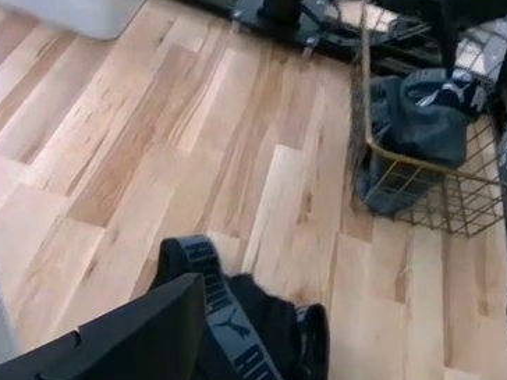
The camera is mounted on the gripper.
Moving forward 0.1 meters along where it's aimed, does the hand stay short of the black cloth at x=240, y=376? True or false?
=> true
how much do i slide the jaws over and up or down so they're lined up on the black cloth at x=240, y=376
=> left 0.071 meters and down 0.173 meters
